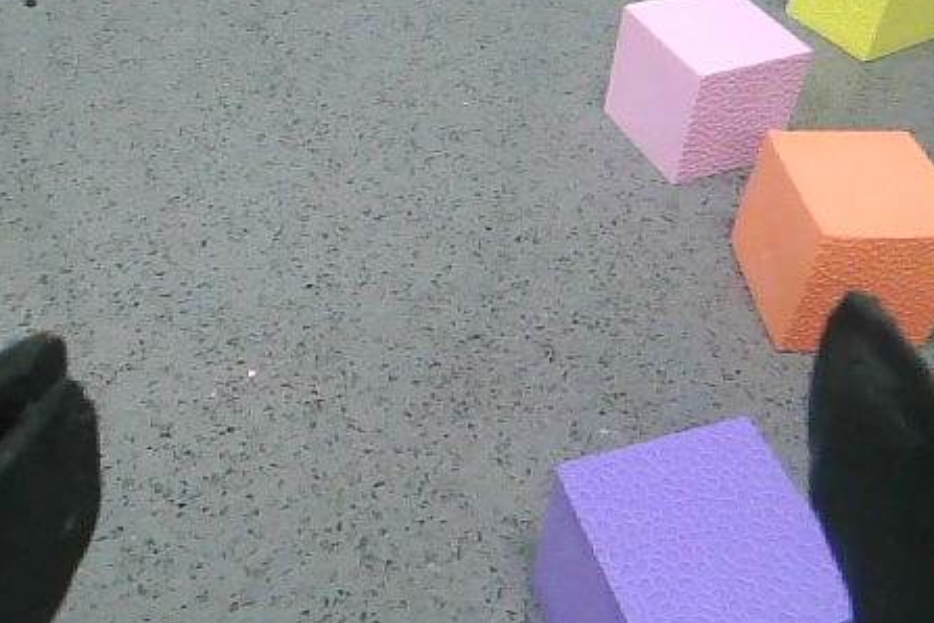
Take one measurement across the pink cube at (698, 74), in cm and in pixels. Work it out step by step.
True size ≈ 8.2 cm
Opposite edges: (639, 148), (753, 6)
Size in pixels = √((753 − 639)² + (148 − 6)²) = 182 px
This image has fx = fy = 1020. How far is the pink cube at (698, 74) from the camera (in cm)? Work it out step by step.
Distance from the camera = focal length × true size / size in pixels = 1020 × 8.2 / 182 = 46.0 cm
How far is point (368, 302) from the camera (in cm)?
39.3
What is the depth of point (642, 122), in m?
0.474
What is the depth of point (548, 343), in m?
0.383
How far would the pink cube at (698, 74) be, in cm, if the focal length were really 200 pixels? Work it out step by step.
Distance from the camera = focal length × true size / size in pixels = 200 × 8.2 / 182 = 9.0 cm
